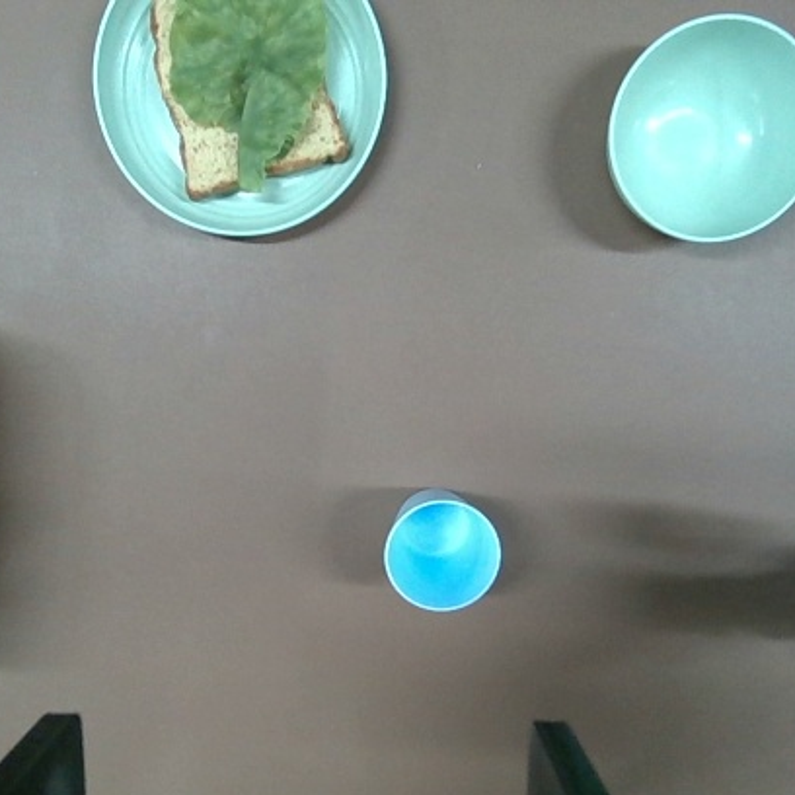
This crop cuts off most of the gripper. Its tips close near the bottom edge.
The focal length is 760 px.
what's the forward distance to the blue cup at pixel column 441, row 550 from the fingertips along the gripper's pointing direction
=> About 41.3 cm.
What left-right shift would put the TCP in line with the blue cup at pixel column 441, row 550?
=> Right by 7.6 cm.
